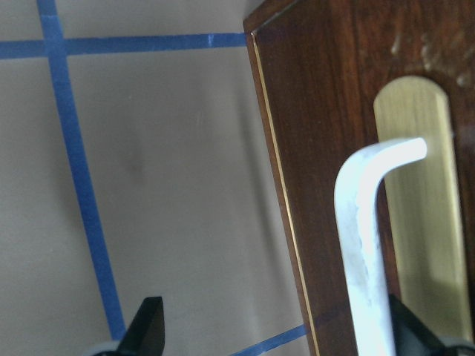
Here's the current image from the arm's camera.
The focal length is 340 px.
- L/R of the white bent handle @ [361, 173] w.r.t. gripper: right
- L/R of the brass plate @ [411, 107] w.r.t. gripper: right
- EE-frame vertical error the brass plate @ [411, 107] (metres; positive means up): 0.087
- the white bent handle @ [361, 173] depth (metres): 0.119
